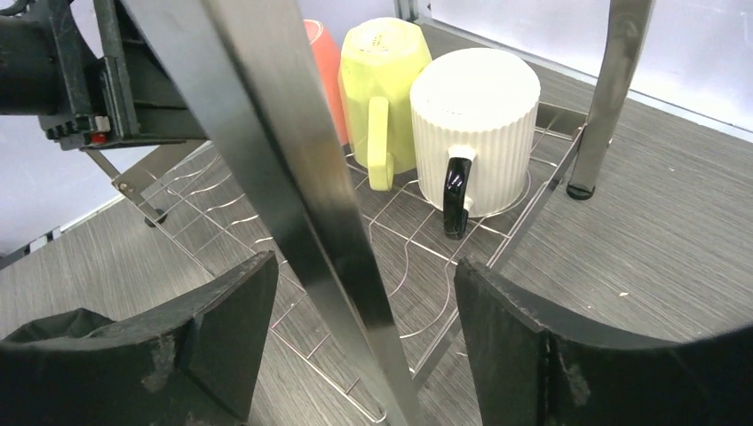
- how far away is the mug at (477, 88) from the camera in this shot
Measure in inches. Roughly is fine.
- 10in
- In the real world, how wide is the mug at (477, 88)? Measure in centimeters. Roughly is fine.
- 8cm
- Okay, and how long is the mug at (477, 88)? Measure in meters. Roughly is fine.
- 0.12m
